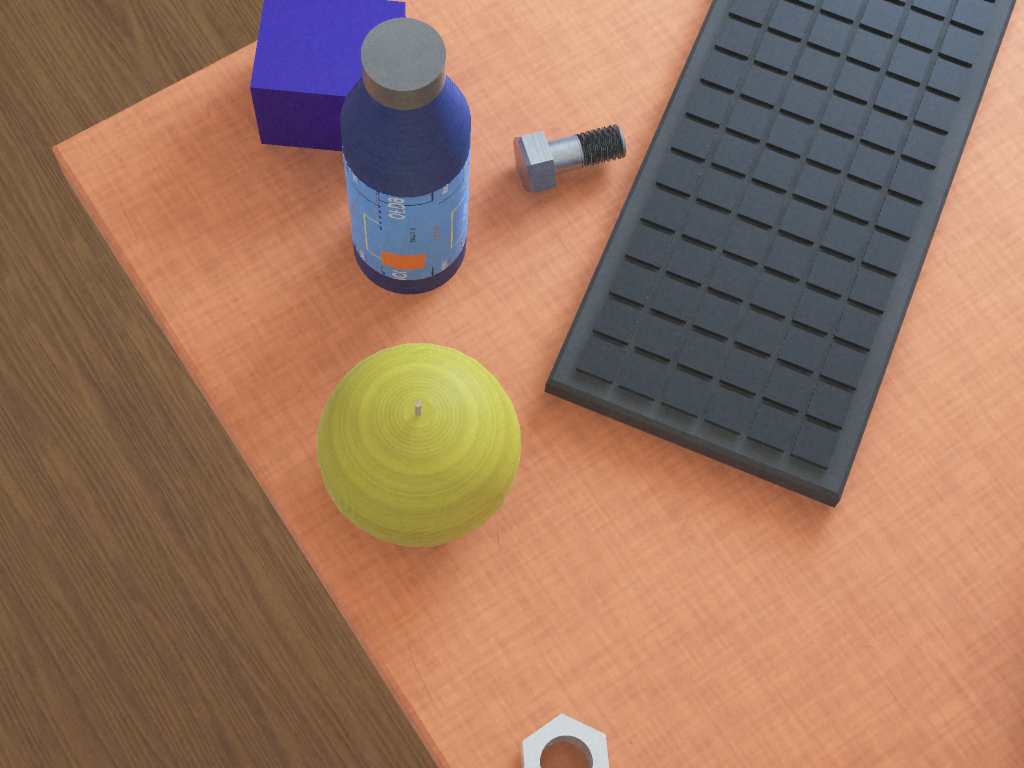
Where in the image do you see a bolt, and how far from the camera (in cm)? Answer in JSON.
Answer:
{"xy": [564, 154], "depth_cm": 71.4}

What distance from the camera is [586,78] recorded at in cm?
75.1

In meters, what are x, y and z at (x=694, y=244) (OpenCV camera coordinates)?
(0.079, -0.060, 0.708)

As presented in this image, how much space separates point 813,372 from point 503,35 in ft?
0.705

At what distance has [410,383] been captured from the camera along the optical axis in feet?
2.023

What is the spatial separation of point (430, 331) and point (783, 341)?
0.492ft

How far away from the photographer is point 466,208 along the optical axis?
673 millimetres

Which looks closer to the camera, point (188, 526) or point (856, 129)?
point (856, 129)

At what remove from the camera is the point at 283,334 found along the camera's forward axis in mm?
699

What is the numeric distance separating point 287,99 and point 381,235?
3.22 inches

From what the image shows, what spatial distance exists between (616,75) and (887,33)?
0.409 feet

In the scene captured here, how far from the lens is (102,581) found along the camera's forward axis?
4.420ft

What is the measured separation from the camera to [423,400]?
2.010 feet

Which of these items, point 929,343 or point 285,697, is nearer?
point 929,343

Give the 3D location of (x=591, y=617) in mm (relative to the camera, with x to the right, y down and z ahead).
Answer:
(32, 94, 661)

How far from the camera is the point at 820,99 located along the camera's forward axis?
73.3 cm

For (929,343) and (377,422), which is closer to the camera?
(377,422)

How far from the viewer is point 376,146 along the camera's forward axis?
23.70 inches
